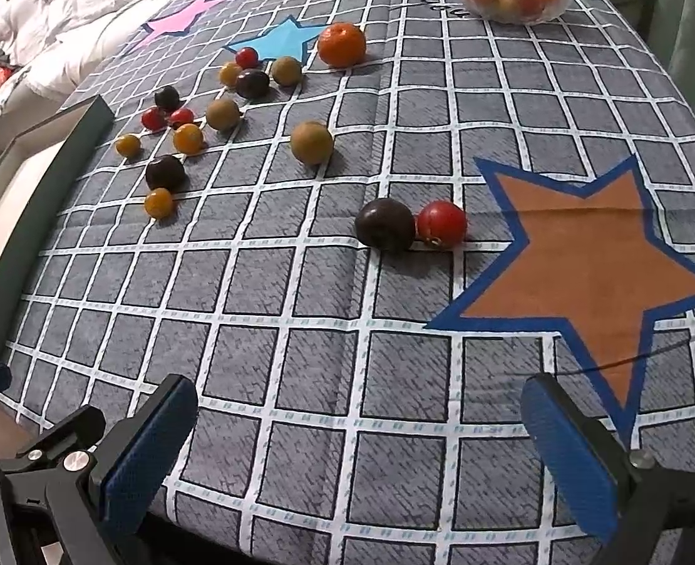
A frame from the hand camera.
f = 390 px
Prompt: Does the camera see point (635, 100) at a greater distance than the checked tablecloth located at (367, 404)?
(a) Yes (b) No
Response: (a) Yes

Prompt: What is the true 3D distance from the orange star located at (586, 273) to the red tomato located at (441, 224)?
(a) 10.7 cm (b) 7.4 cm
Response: (b) 7.4 cm

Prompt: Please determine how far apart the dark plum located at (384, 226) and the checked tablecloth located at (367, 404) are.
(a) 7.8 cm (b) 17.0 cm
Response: (a) 7.8 cm

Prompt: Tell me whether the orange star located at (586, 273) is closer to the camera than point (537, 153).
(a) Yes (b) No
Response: (a) Yes

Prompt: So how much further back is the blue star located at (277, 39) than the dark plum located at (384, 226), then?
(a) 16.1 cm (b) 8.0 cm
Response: (a) 16.1 cm

